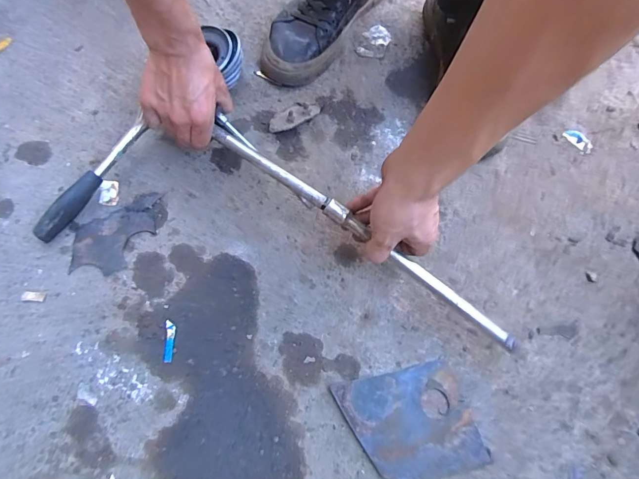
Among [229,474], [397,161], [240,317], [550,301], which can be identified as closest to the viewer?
[397,161]

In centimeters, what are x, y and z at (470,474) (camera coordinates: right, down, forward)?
(14.7, 23.2, 42.6)

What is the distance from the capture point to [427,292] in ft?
1.590

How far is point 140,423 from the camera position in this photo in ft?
1.326

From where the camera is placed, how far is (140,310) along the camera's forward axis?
0.440m

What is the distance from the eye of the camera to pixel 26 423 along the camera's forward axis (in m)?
0.390

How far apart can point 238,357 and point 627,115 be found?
63.5 centimetres

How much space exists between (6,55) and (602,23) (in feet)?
2.393

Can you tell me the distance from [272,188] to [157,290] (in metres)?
0.190

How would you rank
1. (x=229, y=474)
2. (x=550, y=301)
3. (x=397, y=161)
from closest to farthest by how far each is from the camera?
(x=397, y=161), (x=229, y=474), (x=550, y=301)

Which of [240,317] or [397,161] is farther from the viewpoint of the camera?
[240,317]

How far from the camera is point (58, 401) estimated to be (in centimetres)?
39.9

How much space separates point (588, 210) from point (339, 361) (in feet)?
1.234

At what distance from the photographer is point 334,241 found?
0.492 m

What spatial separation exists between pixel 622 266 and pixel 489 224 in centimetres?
16.2

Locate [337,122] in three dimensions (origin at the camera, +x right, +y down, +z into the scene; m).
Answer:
(0.024, -0.167, 0.554)

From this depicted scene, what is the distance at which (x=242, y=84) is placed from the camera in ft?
1.831

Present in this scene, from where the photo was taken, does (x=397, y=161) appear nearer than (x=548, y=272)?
Yes

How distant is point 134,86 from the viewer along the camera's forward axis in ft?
1.795

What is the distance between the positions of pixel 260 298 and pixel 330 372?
0.364ft

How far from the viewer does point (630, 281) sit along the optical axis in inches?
20.33

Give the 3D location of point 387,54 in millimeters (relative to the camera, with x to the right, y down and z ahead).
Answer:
(103, -285, 601)
